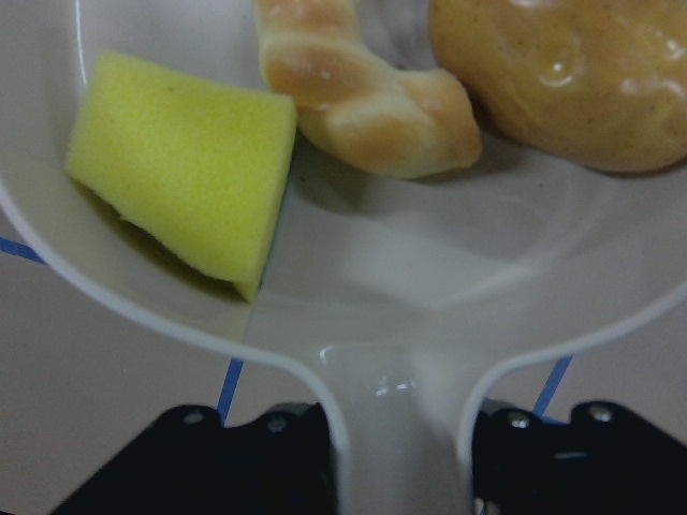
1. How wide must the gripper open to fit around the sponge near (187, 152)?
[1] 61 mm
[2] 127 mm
1
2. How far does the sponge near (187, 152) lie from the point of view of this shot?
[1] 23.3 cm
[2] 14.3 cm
2
